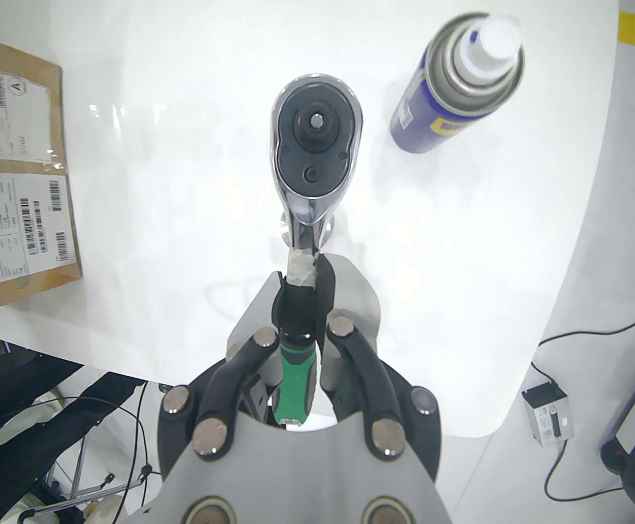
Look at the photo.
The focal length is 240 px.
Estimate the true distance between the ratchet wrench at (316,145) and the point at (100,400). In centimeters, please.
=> 119.5 cm.
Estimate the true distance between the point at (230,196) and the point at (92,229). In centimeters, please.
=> 18.3 cm.
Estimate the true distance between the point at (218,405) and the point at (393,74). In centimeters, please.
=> 23.7 cm.
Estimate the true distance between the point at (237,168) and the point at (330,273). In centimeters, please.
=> 16.5 cm.
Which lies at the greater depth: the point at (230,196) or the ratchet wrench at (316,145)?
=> The point at (230,196).
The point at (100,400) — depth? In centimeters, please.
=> 83.5 cm.
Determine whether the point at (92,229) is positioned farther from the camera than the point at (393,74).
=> Yes.
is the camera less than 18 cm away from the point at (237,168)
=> No.
